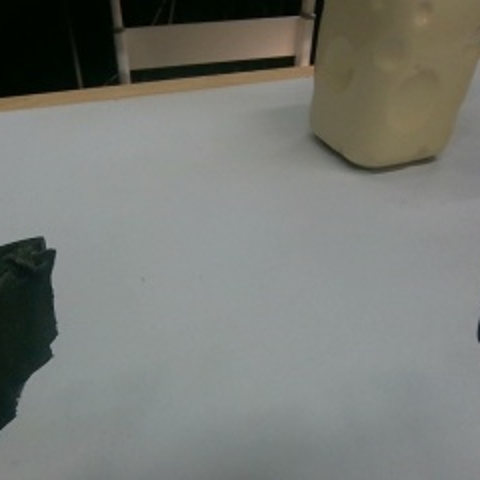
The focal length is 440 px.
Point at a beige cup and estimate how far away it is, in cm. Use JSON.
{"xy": [397, 83], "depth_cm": 25.6}
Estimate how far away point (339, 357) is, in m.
0.179
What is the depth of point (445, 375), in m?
0.173
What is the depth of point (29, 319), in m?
0.079
